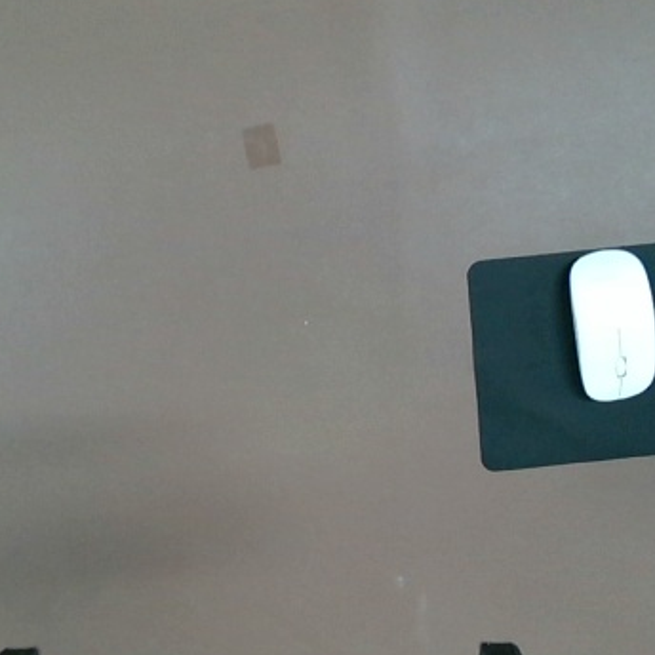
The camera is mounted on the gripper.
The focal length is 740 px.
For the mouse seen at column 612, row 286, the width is 5.6 centimeters.
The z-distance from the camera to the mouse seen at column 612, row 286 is 53.1 centimeters.
